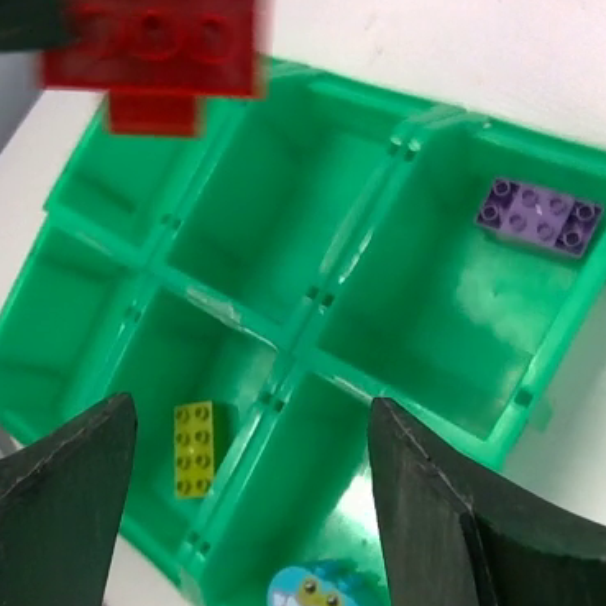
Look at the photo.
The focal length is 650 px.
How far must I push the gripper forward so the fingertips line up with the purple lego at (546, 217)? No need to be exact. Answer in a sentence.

It's 0.20 m.

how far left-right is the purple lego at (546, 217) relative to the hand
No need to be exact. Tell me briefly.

0.16 m to the right.

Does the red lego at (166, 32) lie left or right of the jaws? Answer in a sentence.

I'm going with left.

